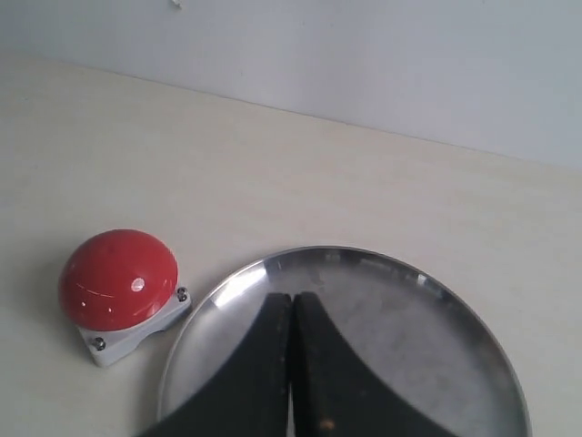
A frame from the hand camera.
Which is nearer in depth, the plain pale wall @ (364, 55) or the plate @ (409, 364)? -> The plate.
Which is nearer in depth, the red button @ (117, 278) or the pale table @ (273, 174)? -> The red button.
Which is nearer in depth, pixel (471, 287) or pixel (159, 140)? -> Pixel (471, 287).
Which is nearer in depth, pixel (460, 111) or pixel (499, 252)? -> Pixel (499, 252).
